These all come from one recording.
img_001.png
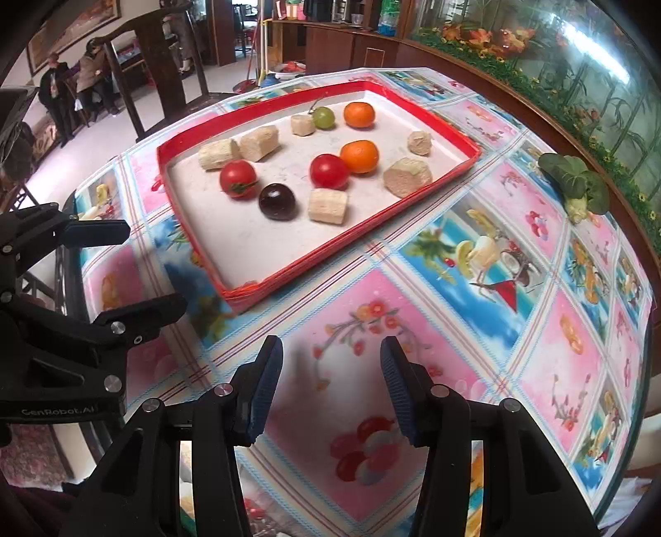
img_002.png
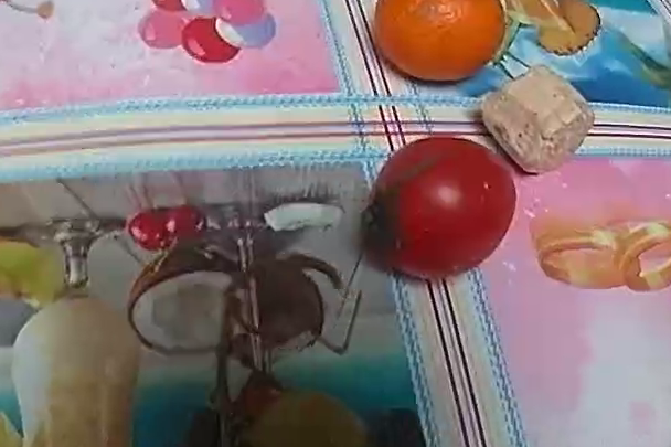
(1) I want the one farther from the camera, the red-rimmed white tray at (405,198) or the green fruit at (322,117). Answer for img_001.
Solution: The green fruit, by depth.
